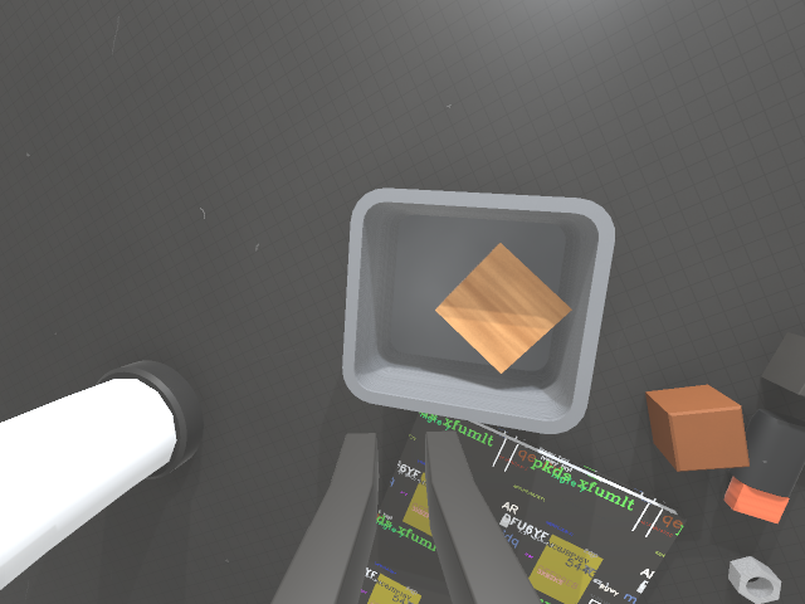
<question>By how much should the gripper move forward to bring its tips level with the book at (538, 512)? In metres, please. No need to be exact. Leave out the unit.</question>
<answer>0.08</answer>
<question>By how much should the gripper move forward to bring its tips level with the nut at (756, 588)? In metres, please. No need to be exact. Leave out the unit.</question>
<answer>0.04</answer>
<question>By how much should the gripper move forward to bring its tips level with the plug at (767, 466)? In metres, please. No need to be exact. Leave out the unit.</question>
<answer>0.06</answer>
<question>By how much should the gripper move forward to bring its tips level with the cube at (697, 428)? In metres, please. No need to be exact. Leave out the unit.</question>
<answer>0.06</answer>
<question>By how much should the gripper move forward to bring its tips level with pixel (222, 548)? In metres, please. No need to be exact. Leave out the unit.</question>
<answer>0.12</answer>
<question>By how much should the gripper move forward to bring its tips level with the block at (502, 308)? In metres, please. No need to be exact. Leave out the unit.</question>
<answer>0.08</answer>
